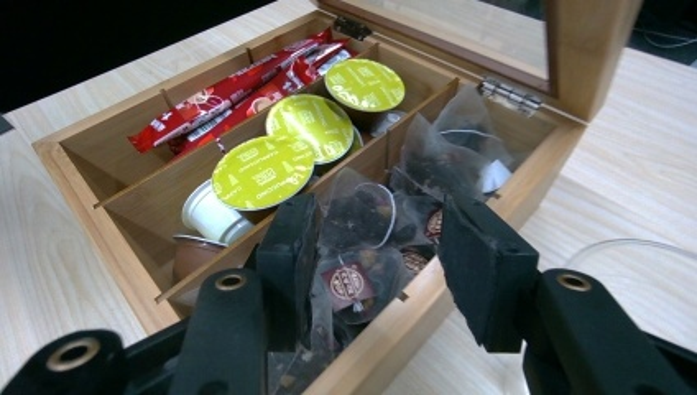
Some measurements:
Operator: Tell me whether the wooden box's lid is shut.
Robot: No, it's open.
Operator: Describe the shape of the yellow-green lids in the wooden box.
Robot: The yellow-green lids are round and flat, like discs.
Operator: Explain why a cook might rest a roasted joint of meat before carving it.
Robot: Resting lets the juices settle back into the meat, so less runs out when it's carved.
Operator: what depth is point (212,48) at
Report lengths in inches. Just the number.
Robot: 16.5
Operator: For this image, is the camera closer to point (148,68) or not, when compared with the tea bags at (370,219)? Answer yes or no.
Robot: No.
Operator: how far away is the yellow-lidded pods at (318,135) from the camera in this shot
Report lengths in inches. Just the number.
Robot: 8.4
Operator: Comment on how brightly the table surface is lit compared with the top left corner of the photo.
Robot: The table surface is brightly lit, while the top left corner is almost black.
